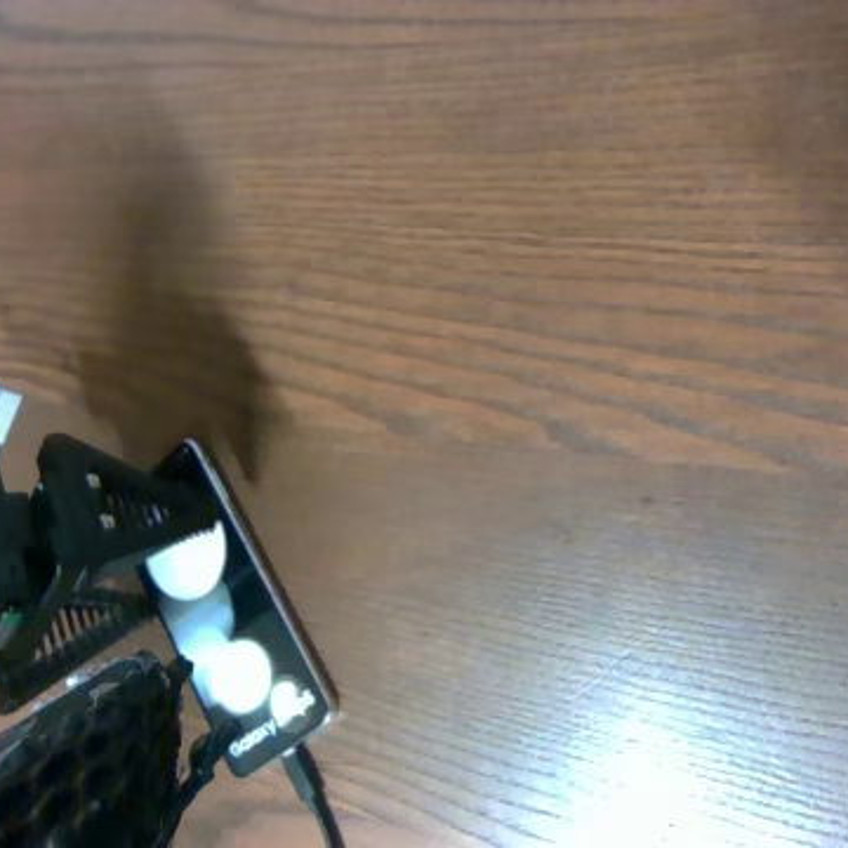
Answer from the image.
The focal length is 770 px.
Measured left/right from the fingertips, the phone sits 0.149 m to the left.
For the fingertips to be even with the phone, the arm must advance 0.231 m.
